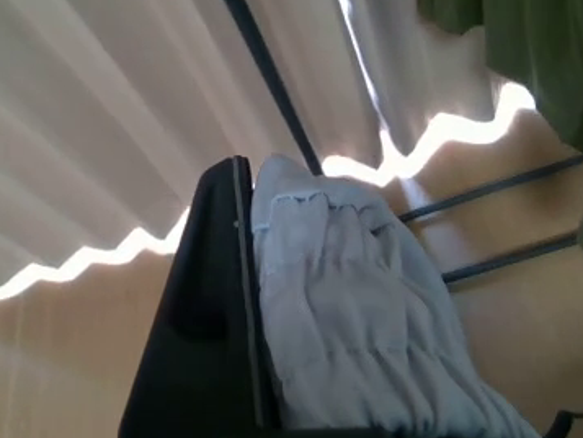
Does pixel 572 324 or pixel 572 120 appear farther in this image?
pixel 572 324

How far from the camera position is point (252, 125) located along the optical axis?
1.096 metres

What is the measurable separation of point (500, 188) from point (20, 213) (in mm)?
1102

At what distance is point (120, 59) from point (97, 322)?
75.9 cm

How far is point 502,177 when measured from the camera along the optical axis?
1212 millimetres

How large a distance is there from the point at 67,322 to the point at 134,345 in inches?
9.58

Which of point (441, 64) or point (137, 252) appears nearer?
point (441, 64)

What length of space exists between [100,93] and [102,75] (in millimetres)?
48

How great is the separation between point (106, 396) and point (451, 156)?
0.996 metres

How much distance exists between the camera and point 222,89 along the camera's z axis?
994 millimetres

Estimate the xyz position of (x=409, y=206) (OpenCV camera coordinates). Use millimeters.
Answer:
(257, -29, 1239)

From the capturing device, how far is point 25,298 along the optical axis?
4.885 feet

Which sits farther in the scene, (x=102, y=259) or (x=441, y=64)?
(x=102, y=259)

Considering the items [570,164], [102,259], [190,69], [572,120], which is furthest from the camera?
[102,259]

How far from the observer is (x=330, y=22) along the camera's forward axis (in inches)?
35.60

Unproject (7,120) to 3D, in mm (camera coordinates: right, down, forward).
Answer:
(-557, -195, 975)

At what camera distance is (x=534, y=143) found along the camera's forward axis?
1224 mm

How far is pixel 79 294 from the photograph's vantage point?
56.46 inches

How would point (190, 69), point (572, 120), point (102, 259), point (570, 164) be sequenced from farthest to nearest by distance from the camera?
point (102, 259), point (570, 164), point (190, 69), point (572, 120)

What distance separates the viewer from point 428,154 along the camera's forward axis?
127.7cm

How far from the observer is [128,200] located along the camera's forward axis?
1257 mm

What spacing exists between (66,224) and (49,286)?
28.6 cm

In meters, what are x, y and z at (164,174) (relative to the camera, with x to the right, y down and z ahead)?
(-0.293, -0.104, 1.196)
